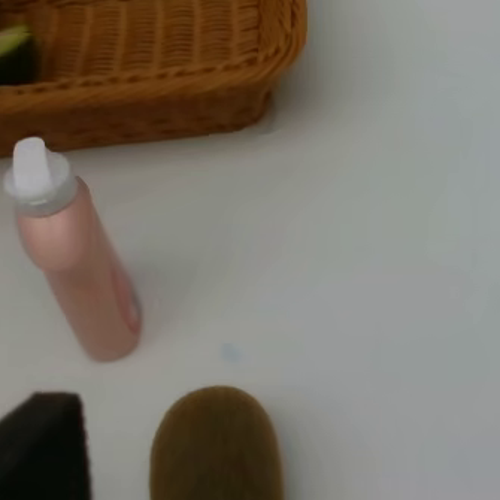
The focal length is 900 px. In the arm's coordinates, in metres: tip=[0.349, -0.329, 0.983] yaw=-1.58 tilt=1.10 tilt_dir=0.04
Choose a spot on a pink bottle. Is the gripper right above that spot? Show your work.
Pink bottle: pixel (64, 241)
Going straight down, the gripper lands: below the picture
Offset right in the picture ≈ -0.141 m
Offset up in the picture ≈ 0.180 m
Picture right, in the arm's axes = (cos(yaw), sin(yaw)) = (cos(-1.58), sin(-1.58)) = (-0.009, -1.000)
Picture up, in the arm's axes = (-sin(yaw), cos(yaw)) = (1.000, -0.009)
Move = offset right × picture right + offset up × picture up = -0.141 × (-0.009, -1.000) + 0.180 × (1.000, -0.009) = (0.181, 0.139) m
Goal = tip + move = (0.349, -0.329) + (0.181, 0.139) = (0.530, -0.190) m
Distance to move = √(0.181² + 0.139²) = 0.228 m
Lined up (within 0.02 m)? 0.228 ≥ 0.02, so no
